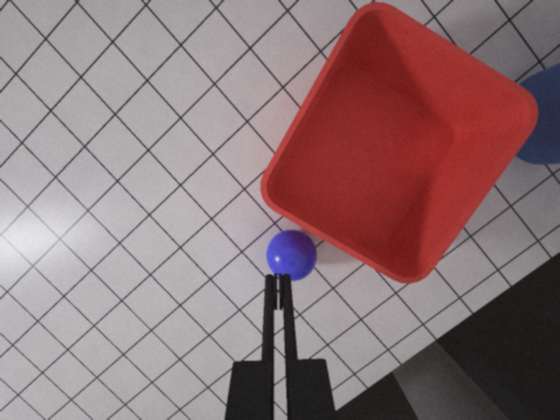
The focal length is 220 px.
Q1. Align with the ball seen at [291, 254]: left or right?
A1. right

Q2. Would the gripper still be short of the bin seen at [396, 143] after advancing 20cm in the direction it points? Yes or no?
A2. no

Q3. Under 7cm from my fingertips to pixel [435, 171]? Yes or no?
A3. no

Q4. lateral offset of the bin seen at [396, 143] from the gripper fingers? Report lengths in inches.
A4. Probably 4.1in to the right.

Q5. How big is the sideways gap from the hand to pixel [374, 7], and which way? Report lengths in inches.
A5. 2.2in to the right or so.

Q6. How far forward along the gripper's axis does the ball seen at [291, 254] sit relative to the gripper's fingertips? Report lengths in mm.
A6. Close to 24mm.

